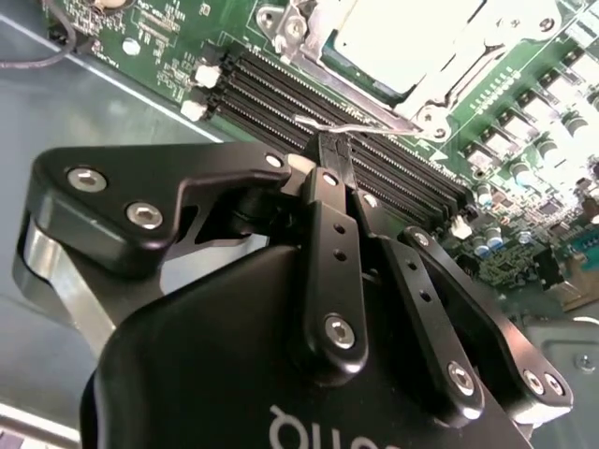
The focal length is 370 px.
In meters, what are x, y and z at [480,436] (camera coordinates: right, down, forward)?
(0.037, 0.043, 0.074)

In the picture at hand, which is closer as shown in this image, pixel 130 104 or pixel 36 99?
pixel 36 99

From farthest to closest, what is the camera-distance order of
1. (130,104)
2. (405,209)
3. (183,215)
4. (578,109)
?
(405,209) > (130,104) > (578,109) > (183,215)

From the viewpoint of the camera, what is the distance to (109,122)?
169 millimetres

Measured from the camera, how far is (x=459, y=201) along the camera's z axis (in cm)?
19.6

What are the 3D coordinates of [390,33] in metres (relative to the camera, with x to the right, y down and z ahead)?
(0.037, -0.076, 0.146)

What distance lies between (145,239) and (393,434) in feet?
0.188

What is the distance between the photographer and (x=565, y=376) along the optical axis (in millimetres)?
167

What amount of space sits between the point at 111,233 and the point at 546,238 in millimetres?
226

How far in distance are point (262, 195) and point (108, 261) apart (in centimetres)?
5.2

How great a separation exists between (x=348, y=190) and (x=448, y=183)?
83 millimetres

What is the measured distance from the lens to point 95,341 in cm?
6.9

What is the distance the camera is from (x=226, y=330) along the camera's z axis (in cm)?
6.6

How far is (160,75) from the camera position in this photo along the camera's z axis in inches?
7.34

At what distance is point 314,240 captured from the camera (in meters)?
0.090

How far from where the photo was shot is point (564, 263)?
206mm

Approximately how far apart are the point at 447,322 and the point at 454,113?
117 mm

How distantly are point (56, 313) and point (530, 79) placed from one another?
0.188 meters

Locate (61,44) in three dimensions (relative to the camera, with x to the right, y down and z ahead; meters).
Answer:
(-0.113, -0.086, 0.175)

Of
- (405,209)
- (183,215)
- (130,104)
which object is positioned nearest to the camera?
(183,215)

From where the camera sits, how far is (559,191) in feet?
0.616

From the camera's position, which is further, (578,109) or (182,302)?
(578,109)

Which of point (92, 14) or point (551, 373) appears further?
point (92, 14)
